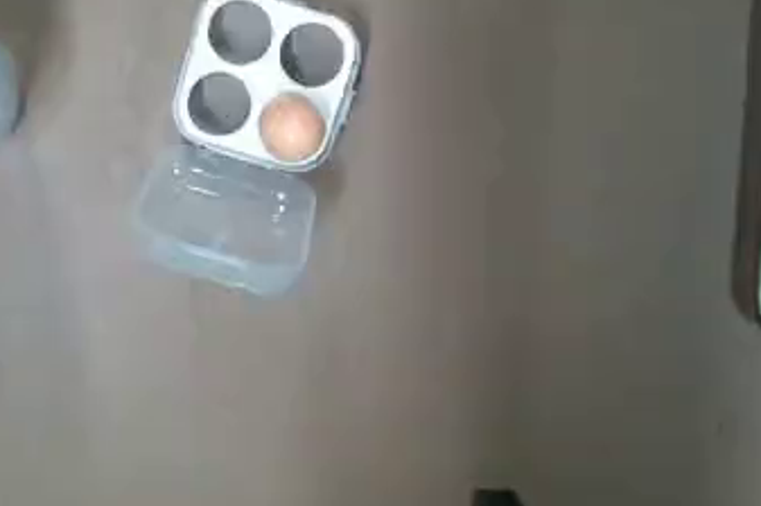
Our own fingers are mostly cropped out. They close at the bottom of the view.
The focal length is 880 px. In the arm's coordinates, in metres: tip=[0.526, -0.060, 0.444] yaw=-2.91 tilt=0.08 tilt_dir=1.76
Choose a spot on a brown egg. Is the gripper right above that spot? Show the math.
Brown egg: pixel (290, 125)
Going straight down, the gripper lands at: (266, 163)
Gap right in the image ~ 0.015 m
Gap up in the image ~ 0.025 m
Image right, in the arm's axes = (cos(yaw), sin(yaw)) = (cos(-2.91), sin(-2.91)) = (-0.973, -0.230)
Image up, in the arm's axes = (-sin(yaw), cos(yaw)) = (0.230, -0.973)
Move = gap right * image right + gap up * image up = 0.015 * (-0.973, -0.230) + 0.025 * (0.230, -0.973) = (-0.009, -0.028) m
Target = tip + move = (0.526, -0.060) + (-0.009, -0.028) = (0.517, -0.088) m
Distance to move = sqrt((-0.009)**2 + (-0.028)**2) = 0.029 m
Lined up (within 0.02 m)? 0.029 >= 0.02, so no
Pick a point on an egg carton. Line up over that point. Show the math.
Egg carton: pixel (265, 46)
Going straight down, the gripper lands at: (266, 163)
Gap right in the image ~ 0.000 m
Gap up in the image ~ 0.072 m
Image right, in the arm's axes = (cos(yaw), sin(yaw)) = (cos(-2.91), sin(-2.91)) = (-0.973, -0.230)
Image up, in the arm's axes = (-sin(yaw), cos(yaw)) = (0.230, -0.973)
Move = gap right * image right + gap up * image up = 0.000 * (-0.973, -0.230) + 0.072 * (0.230, -0.973) = (0.017, -0.070) m
Target = tip + move = (0.526, -0.060) + (0.017, -0.070) = (0.543, -0.130) m
Distance to move = sqrt(0.017**2 + (-0.070)**2) = 0.072 m
Lined up to begin with (within 0.02 m)? 0.072 >= 0.02, so no
